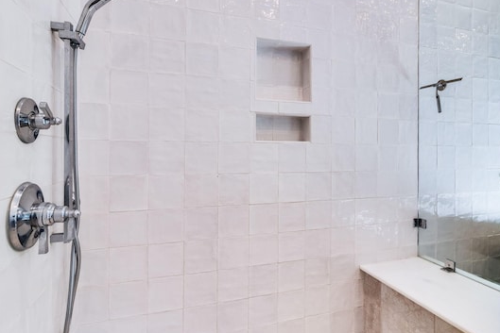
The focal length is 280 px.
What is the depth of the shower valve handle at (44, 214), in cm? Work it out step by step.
Edges: (7, 215), (79, 215)
Actual size: about 20.4 cm
Size in pixels = 79 - 7 = 72 px
Depth = focal length * actual size / size in pixels = 280 * 20.4 / 72 = 79.3 cm
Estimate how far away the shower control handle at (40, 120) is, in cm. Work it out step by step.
Edges: (15, 128), (48, 105)
Actual size: about 11.5 cm
Size in pixels = sqrt((48 - 15)^2 + (128 - 105)^2) = 40 px
Depth = focal length * actual size / size in pixels = 280 * 11.5 / 40 = 80.5 cm
